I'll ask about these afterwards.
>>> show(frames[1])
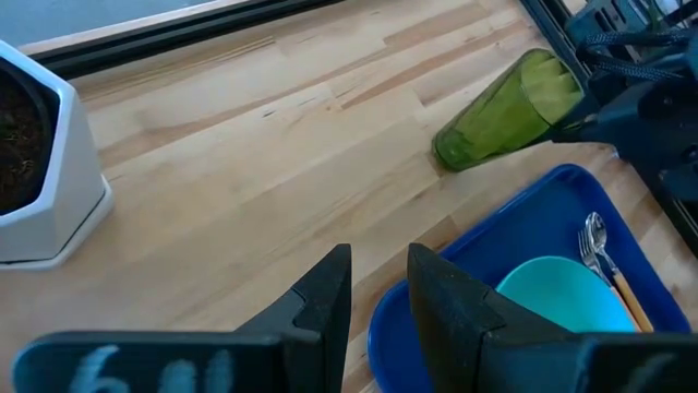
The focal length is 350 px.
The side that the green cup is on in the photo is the right.
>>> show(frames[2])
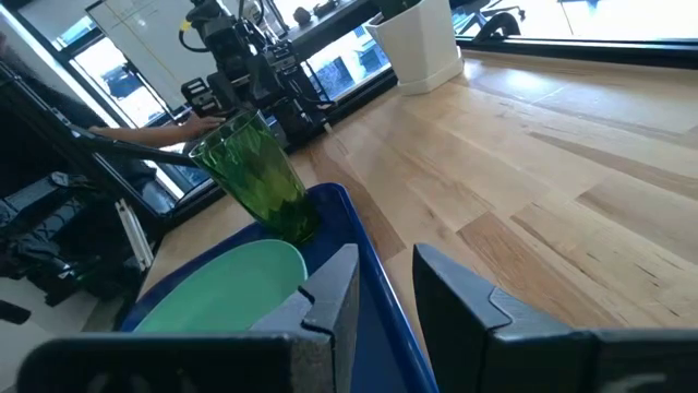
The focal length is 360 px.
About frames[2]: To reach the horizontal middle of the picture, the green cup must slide right.
